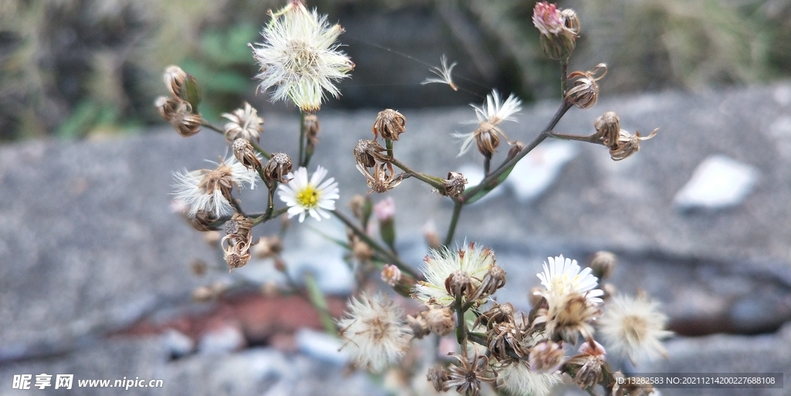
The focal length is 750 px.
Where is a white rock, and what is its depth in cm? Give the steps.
Pixel: (718, 184)
Edges: (673, 199), (758, 170)
Size in pixels = √((758 - 673)² + (199 - 170)²) = 90 px
Real size ≈ 2.6 cm
Depth = focal length · real size / size in pixels = 750 · 2.6 / 90 = 21.7 cm
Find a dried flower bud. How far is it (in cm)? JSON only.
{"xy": [628, 144], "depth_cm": 11.5}
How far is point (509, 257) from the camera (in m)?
0.21
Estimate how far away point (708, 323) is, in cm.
19.3
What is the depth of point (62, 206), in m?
0.23
